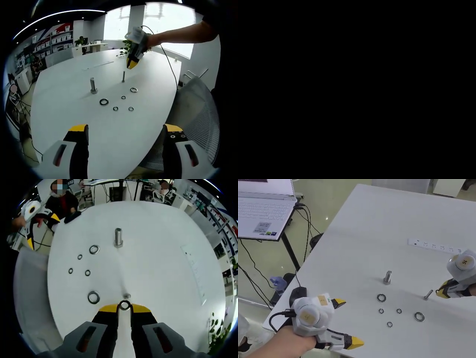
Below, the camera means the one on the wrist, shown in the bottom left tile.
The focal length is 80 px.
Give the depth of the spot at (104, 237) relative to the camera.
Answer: 26.1 cm
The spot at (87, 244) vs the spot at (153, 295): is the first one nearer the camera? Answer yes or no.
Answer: No
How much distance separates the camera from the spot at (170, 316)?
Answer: 18.0 cm
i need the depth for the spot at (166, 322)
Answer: 17.4 cm
